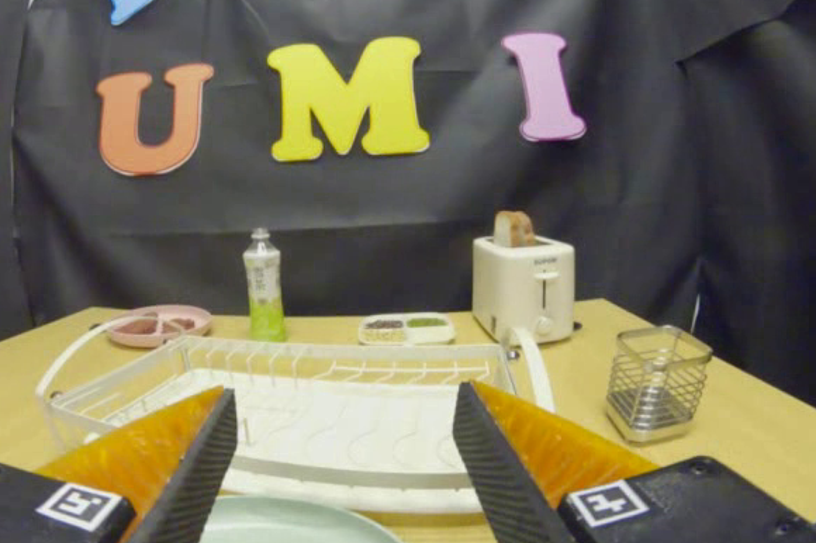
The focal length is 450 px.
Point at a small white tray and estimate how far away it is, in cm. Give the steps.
Pixel: (407, 329)
Edges: (359, 329), (453, 329)
Size in pixels = 453 - 359 = 94 px
Actual size ≈ 16.0 cm
Distance from the camera = focal length * actual size / size in pixels = 450 * 16.0 / 94 = 76.6 cm
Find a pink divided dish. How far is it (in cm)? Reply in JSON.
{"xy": [155, 324], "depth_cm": 79.0}
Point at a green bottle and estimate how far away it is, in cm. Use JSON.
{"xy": [262, 287], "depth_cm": 72.7}
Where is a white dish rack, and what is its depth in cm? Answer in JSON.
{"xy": [282, 393], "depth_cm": 50.7}
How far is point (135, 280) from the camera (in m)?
1.01
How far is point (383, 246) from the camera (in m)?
0.99
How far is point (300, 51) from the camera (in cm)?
100.9
